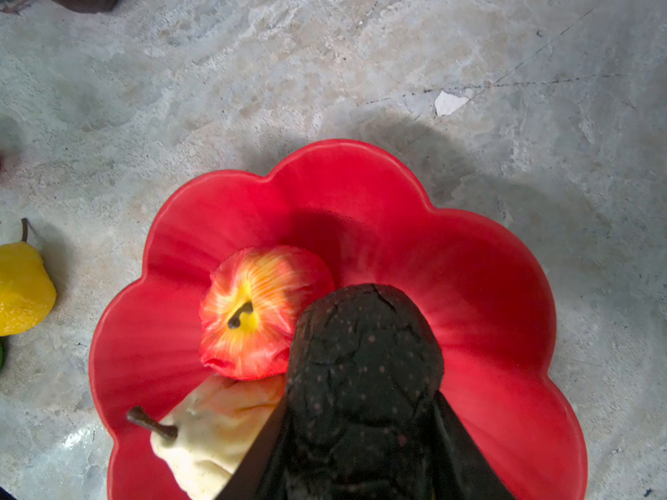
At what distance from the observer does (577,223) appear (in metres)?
0.158

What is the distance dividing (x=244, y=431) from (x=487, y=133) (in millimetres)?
206

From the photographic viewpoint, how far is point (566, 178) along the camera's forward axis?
159mm

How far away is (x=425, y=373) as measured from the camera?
0.241 feet

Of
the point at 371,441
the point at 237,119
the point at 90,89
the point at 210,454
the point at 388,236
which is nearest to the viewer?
the point at 371,441

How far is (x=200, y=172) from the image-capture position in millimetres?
217

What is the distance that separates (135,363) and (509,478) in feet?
0.712

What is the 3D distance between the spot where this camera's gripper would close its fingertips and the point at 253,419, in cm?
7.2

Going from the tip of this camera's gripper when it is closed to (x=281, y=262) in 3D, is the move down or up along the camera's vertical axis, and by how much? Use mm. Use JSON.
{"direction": "up", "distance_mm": 44}

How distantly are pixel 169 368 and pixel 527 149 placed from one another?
0.852ft

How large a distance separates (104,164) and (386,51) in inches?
8.88

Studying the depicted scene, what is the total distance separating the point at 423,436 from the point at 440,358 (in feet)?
0.065

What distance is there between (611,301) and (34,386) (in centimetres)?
41.9

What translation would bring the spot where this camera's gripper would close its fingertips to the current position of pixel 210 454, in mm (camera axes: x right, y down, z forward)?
(-59, 31, 30)

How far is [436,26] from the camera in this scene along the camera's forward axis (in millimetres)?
177

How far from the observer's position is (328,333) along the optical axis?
7.7cm

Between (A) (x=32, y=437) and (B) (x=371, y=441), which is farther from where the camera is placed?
(A) (x=32, y=437)

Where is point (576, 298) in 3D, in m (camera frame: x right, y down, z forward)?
(0.149, 0.028, 0.158)

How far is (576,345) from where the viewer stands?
0.520 feet

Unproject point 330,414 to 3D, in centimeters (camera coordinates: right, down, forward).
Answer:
(0.0, 3.6, 6.7)

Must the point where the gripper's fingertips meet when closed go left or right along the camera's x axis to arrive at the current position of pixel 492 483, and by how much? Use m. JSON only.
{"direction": "right", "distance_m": 0.025}

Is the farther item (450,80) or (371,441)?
(450,80)

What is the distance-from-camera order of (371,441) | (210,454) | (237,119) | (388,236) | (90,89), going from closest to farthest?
(371,441), (210,454), (388,236), (237,119), (90,89)

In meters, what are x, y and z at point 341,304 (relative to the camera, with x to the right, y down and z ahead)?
(0.003, 0.015, 0.083)

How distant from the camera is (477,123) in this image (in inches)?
6.75

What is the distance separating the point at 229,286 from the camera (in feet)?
0.439

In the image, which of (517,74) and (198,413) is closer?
(198,413)
